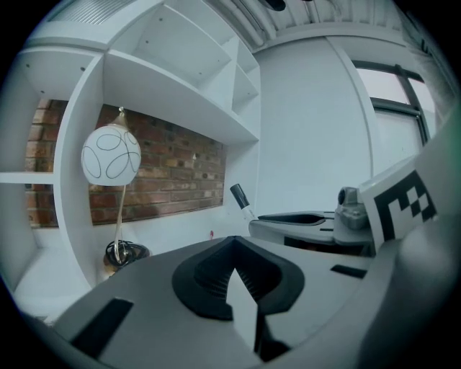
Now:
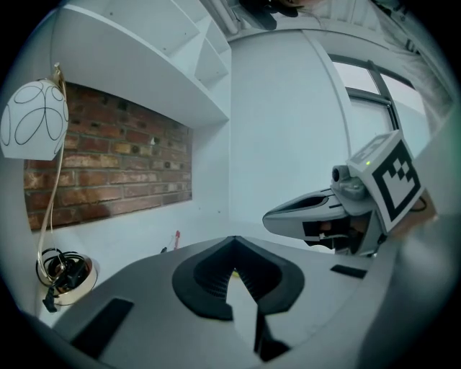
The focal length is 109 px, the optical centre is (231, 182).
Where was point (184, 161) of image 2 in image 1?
[218, 172]
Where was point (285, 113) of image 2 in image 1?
[308, 136]
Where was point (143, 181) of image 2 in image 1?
[186, 189]
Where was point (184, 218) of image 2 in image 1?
[216, 220]
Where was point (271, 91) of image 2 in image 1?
[296, 114]
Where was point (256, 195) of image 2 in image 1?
[277, 208]
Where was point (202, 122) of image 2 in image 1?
[235, 141]
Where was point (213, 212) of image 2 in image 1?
[240, 217]
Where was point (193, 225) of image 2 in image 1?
[223, 227]
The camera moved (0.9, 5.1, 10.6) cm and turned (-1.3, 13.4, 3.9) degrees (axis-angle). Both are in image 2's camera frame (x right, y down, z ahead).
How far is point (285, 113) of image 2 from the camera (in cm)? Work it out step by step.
Same point in image 1: (308, 136)
Lens distortion: too large to triangulate
Depth: about 41.8 cm
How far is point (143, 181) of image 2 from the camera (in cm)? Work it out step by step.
Same point in image 1: (186, 189)
Lens distortion: too large to triangulate
Depth: about 40.9 cm
